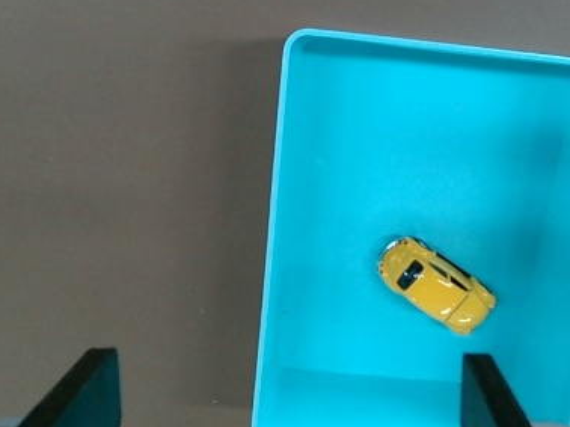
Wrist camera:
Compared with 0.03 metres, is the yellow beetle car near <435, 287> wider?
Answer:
Yes
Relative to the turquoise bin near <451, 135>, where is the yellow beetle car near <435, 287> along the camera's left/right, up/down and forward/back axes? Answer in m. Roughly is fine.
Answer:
left 0.01 / down 0.13 / back 0.00
